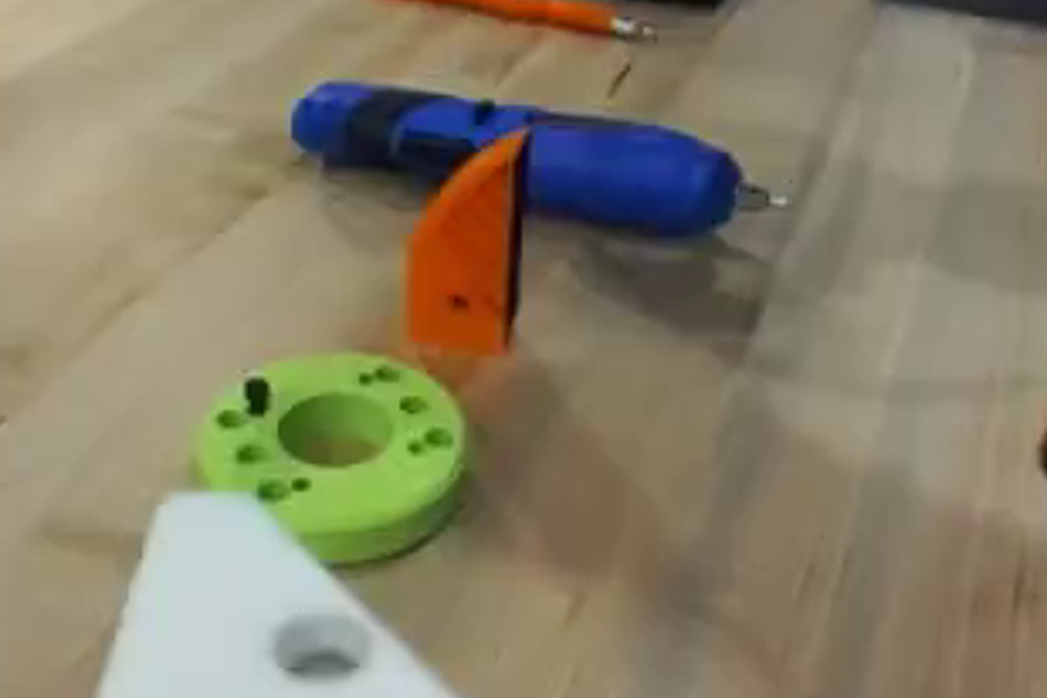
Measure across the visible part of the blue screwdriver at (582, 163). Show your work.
Physical size ≈ 22.5 cm
Endpoints: (302, 101), (772, 206)
Apparent size = √((772 − 302)² + (206 − 101)²) = 482 px
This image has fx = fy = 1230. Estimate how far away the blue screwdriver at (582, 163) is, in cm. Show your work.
Depth = focal length × physical size / apparent size = 1230 × 22.5 / 482 = 57.4 cm
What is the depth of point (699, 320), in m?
0.50
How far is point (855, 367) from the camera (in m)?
0.48
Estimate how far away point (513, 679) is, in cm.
35.3
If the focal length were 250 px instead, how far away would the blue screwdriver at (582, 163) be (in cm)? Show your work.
Depth = focal length × physical size / apparent size = 250 × 22.5 / 482 = 11.7 cm
